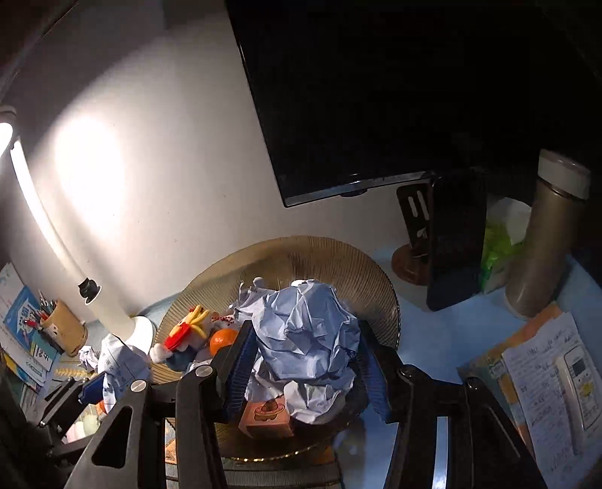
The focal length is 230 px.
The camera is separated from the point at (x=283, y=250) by 32.6 centimetres.
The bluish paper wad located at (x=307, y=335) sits 9.4 centimetres from the camera.
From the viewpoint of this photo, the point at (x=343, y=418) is 13.8 centimetres away.
